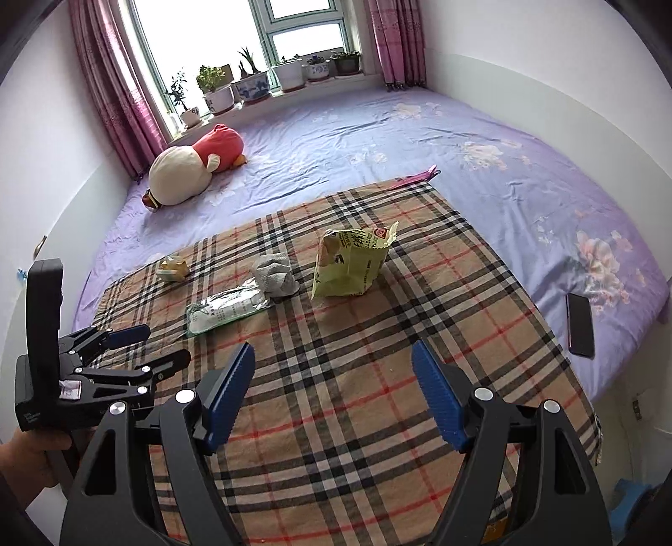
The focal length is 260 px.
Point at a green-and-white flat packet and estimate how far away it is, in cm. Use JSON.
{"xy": [226, 310], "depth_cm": 22.9}
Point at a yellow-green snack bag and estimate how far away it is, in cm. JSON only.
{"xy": [350, 263], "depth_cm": 21.1}
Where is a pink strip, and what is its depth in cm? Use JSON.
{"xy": [413, 179], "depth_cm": 33.1}
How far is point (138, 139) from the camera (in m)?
1.084
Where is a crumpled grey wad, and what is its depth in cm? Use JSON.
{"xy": [274, 272], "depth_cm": 23.2}
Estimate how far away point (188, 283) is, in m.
0.286
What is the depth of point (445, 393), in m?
0.076
